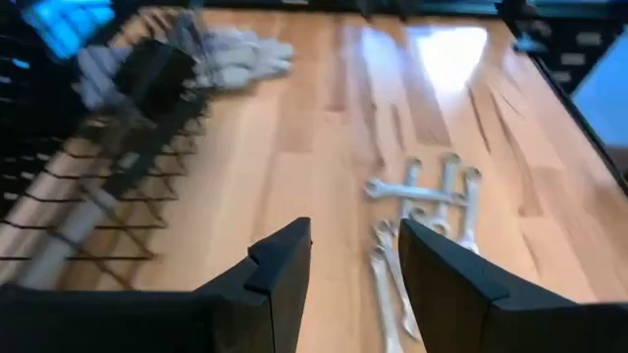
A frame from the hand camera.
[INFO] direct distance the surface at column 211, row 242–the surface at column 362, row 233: 6 in
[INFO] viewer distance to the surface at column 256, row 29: 23 in
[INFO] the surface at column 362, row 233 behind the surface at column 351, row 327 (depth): 2 in
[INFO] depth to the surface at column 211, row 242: 12 in
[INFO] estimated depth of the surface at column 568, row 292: 11 in
